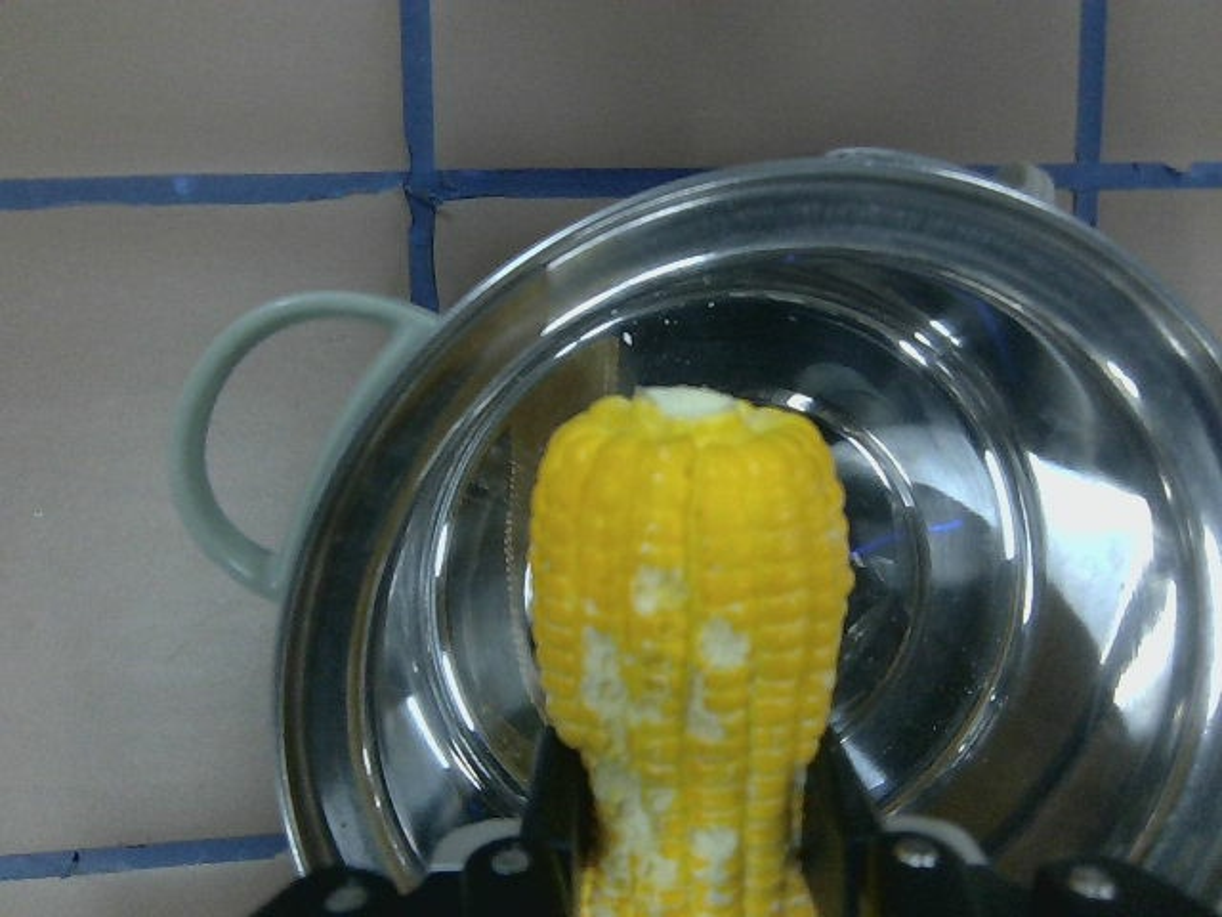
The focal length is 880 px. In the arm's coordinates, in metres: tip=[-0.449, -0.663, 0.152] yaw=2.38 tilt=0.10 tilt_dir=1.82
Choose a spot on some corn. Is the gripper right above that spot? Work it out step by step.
Corn: pixel (694, 577)
Going straight down, the gripper lands at: (684, 779)
Gap right in the picture ≈ -0.004 m
Gap up in the picture ≈ 0.046 m
Picture right, in the arm's axes = (cos(yaw), sin(yaw)) = (cos(2.38), sin(2.38)) = (-0.724, 0.690)
Picture up, in the arm's axes = (-sin(yaw), cos(yaw)) = (-0.690, -0.724)
Move = gap right × picture right + gap up × picture up = -0.004 × (-0.724, 0.690) + 0.046 × (-0.690, -0.724) = (-0.029, -0.036) m
New position = tip + move = (-0.449, -0.663) + (-0.029, -0.036) = (-0.478, -0.699) m
Distance to move = √((-0.029)² + (-0.036)²) = 0.046 m
Lined up (within 0.02 m)? 0.046 ≥ 0.02, so no
